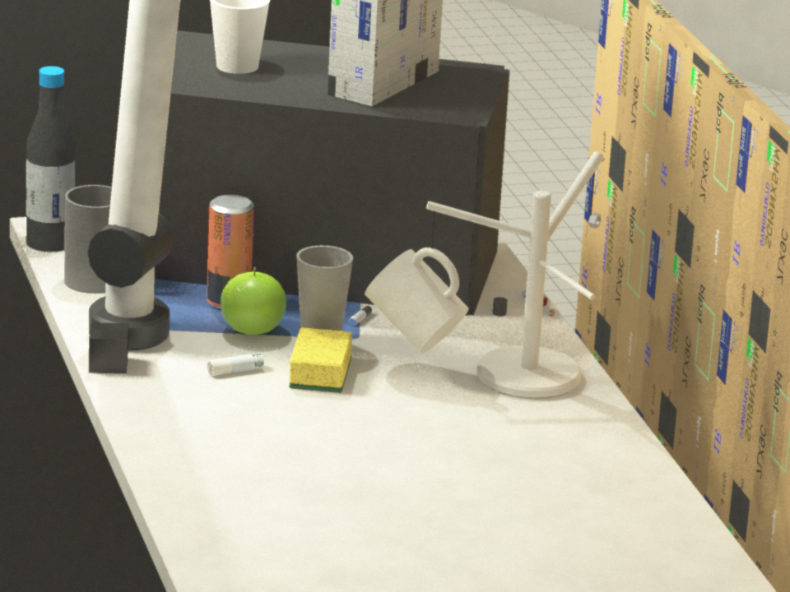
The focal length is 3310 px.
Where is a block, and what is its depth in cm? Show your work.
Pixel: (108, 348)
Opposite edges: (107, 372), (109, 323)
Apparent span = √((109 - 107)² + (372 - 323)²) = 49 px
True span ≈ 5.8 cm
Distance from the camera = focal length · true span / apparent span = 3310 · 5.8 / 49 = 391.8 cm
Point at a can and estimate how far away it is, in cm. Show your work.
Pixel: (228, 243)
Opposite edges: (208, 251), (251, 253)
Apparent span = √((251 - 208)² + (253 - 251)²) = 43 px
True span ≈ 5.1 cm
Distance from the camera = focal length · true span / apparent span = 3310 · 5.1 / 43 = 392.6 cm
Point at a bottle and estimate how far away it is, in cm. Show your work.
Pixel: (48, 166)
Opposite edges: (50, 67), (50, 252)
Apparent span = 252 - 67 = 185 px
True span ≈ 23.7 cm
Distance from the camera = focal length · true span / apparent span = 3310 · 23.7 / 185 = 424.0 cm
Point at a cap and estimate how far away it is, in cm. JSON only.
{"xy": [499, 306], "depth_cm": 403.0}
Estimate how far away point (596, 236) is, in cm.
444.1
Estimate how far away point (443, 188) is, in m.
3.97
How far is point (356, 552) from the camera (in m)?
3.47
